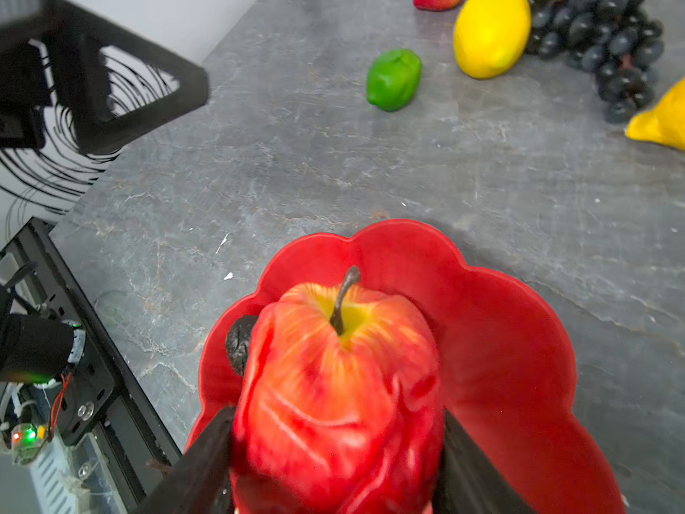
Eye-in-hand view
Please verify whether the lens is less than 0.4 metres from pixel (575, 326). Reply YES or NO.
YES
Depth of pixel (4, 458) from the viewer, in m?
0.297 metres
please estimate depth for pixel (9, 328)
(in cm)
26.5 centimetres
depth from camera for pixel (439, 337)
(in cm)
22.3 centimetres
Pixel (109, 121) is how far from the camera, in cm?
14.5 centimetres
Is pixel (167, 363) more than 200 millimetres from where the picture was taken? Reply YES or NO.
YES
